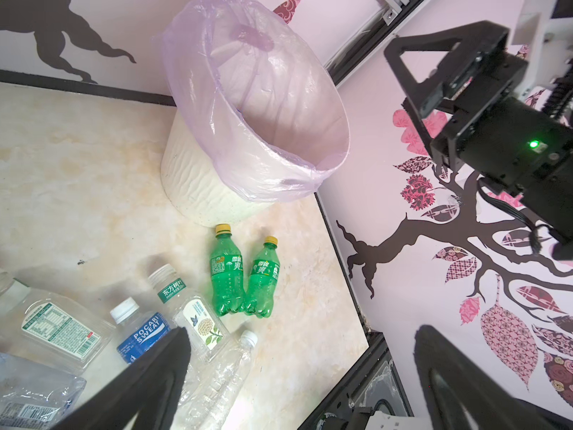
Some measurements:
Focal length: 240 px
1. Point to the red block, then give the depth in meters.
no red block visible
2. Of the two, the surface at column 216, row 59 and the surface at column 367, row 286, which is closest to the camera?
surface at column 216, row 59
3. Locate the bin with one point.
column 194, row 178
4. Give the pixel coordinates of the blue-labelled bottle.
column 142, row 333
5. From the camera, how far is the surface at column 28, row 175 (meters)? Leave out the unit.
0.381
